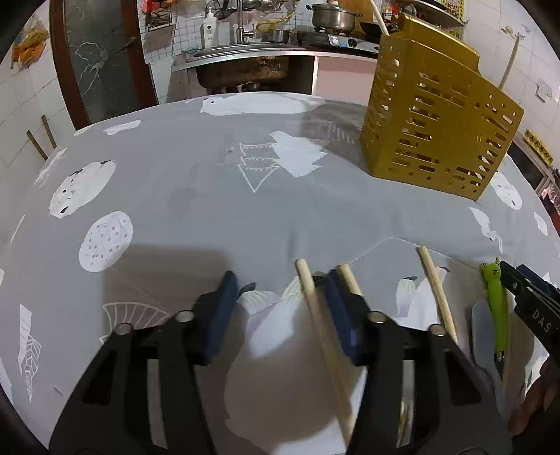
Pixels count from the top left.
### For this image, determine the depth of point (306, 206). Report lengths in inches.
6.2

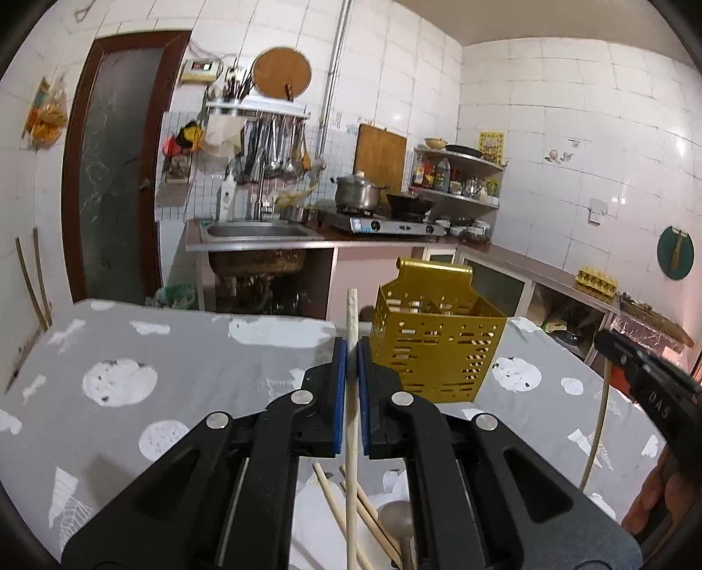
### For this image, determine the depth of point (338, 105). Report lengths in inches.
57.9

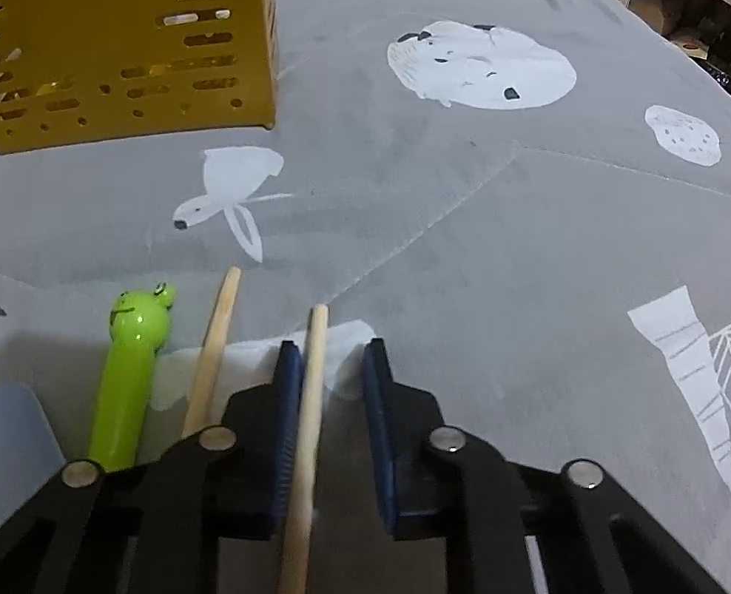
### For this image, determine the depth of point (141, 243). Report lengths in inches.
5.6

